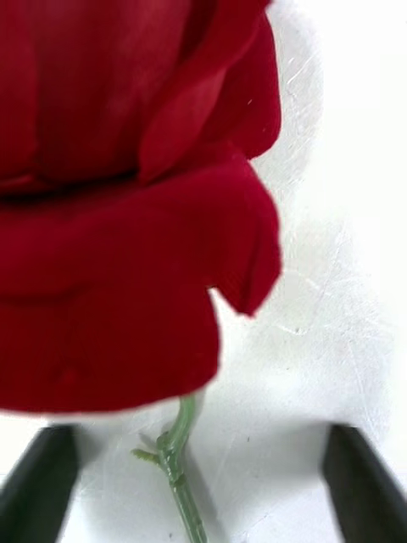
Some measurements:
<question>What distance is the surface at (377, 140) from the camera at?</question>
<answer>The camera is 0.074 metres from the surface at (377, 140).</answer>
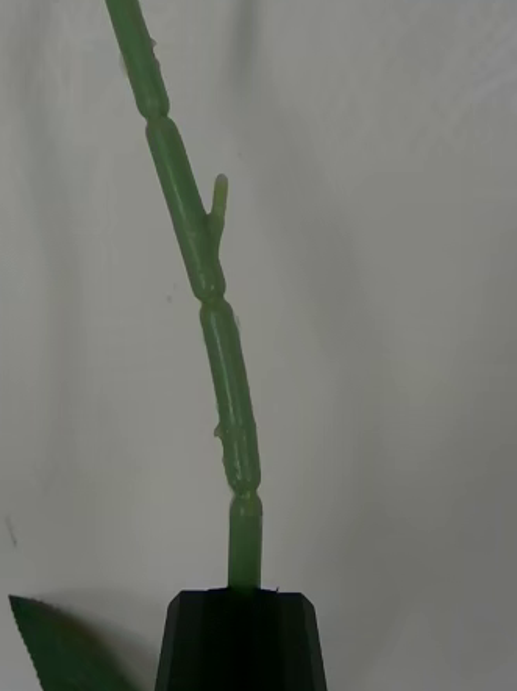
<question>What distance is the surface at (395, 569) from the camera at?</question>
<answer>The camera is 0.210 metres from the surface at (395, 569).</answer>
